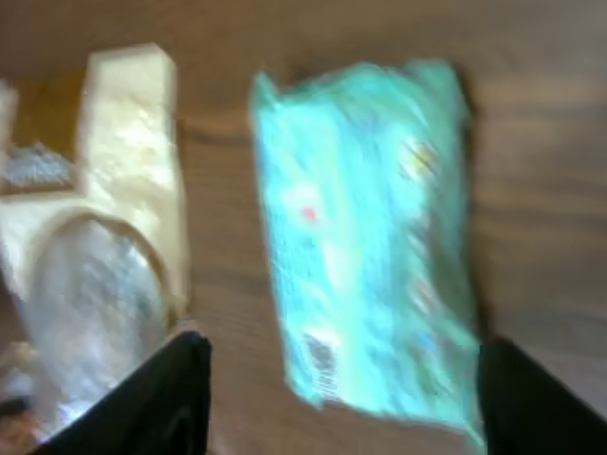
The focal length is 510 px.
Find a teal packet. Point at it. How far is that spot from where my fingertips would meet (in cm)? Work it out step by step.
Where the fingertips would meet: pixel (356, 360), depth: about 9.5 cm
Teal packet: pixel (356, 134), depth: about 14.8 cm
Ahead = object depth - fingertip depth = 14.8 - 9.5 = 5.3 cm
Right of the fingertips: about 0.0 cm
Down from the fingertips: about -4.6 cm
Straight-line distance = sqrt(ahead^2 + right^2 + down^2) = sqrt(5.3^2 + 0.0^2 + (-4.6)^2) = 7.0 cm
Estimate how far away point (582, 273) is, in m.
0.147
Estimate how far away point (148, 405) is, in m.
0.066
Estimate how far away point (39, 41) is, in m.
0.292
